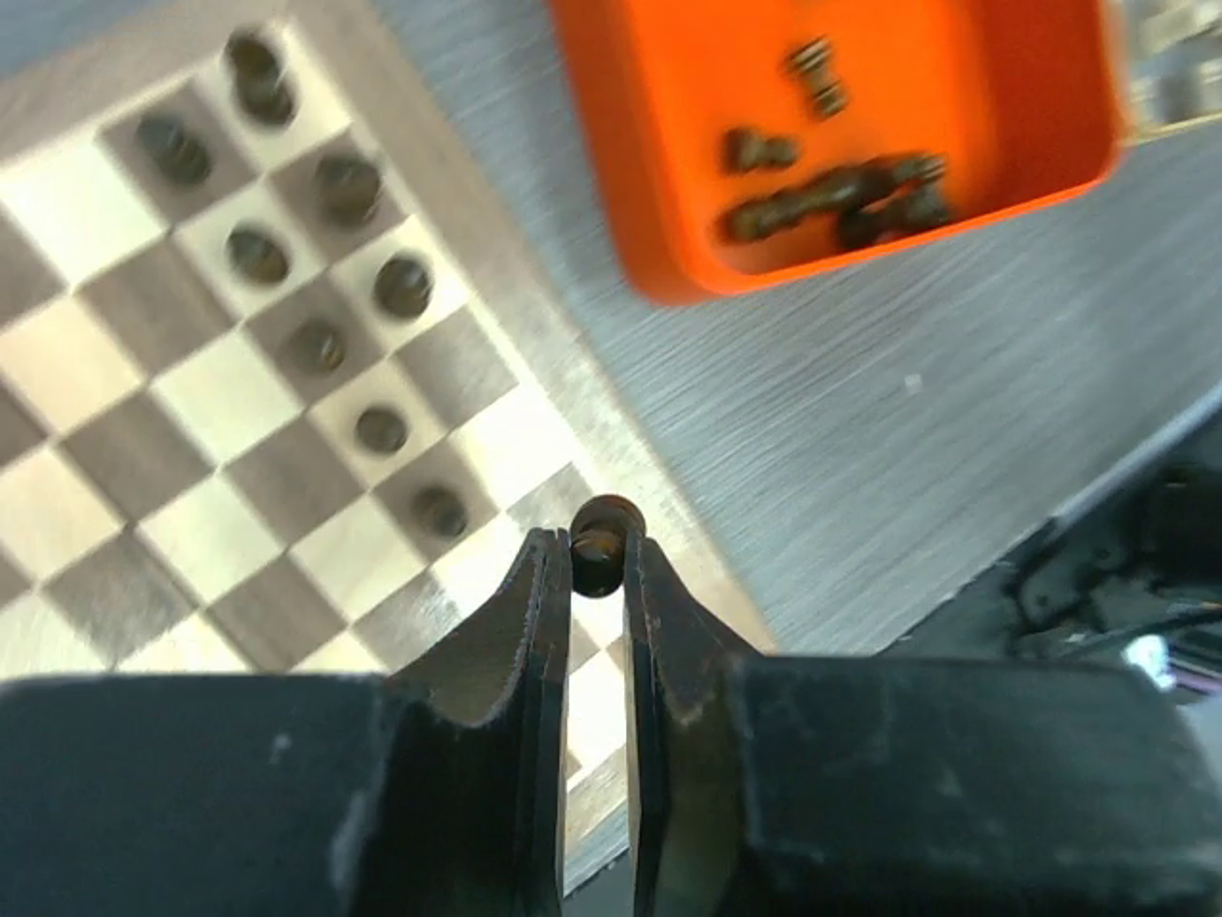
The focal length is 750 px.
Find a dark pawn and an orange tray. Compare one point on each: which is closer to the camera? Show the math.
Dark pawn: pixel (405, 285), depth ≈ 19.3 cm
Orange tray: pixel (995, 85), depth ≈ 31.3 cm
Depths: 19.3 < 31.3
Closer to the camera: dark pawn
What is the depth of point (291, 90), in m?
0.21
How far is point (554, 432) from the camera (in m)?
0.25
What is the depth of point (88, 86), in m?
0.20
